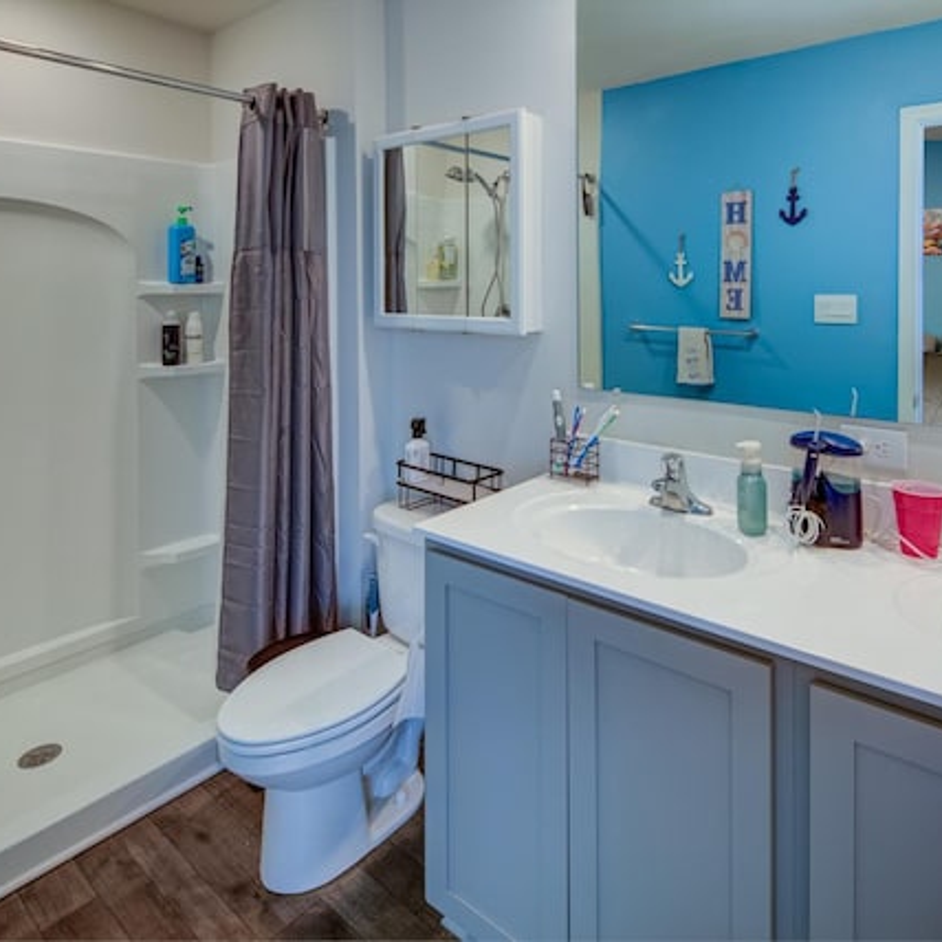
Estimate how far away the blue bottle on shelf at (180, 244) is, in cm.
252.7
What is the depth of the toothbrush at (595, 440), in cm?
177.0
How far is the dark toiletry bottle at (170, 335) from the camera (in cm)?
258.2
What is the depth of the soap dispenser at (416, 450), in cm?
217.0
